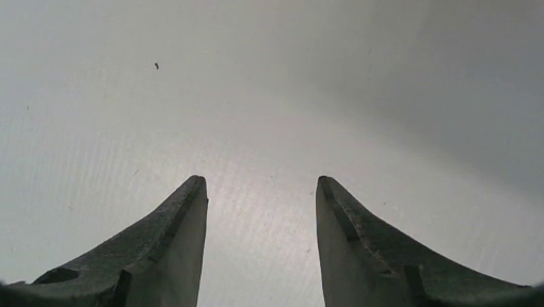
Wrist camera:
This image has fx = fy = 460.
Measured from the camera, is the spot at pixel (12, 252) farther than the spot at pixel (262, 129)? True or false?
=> true
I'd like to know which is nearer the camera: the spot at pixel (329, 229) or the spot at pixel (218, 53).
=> the spot at pixel (329, 229)
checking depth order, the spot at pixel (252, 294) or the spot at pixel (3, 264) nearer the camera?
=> the spot at pixel (252, 294)
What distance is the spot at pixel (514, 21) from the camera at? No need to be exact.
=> about 16 centimetres
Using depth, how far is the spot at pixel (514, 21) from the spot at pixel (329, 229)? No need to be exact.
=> about 11 centimetres
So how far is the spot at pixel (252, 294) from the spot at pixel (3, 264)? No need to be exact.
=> about 18 centimetres
